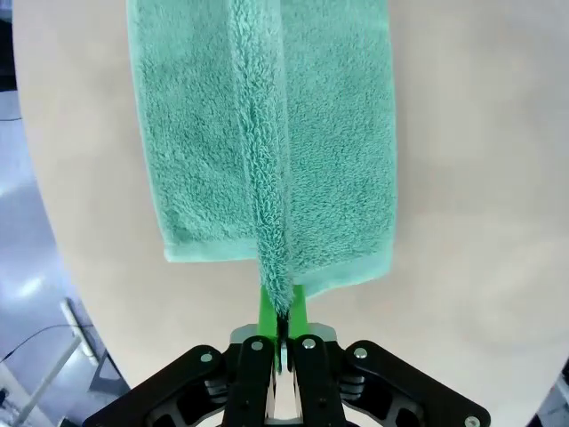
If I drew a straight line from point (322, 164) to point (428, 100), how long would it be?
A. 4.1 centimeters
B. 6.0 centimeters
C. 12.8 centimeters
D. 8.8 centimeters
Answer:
D
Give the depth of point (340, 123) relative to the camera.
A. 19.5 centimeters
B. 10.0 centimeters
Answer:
A
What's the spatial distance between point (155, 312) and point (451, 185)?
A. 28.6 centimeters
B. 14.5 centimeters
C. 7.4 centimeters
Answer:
A
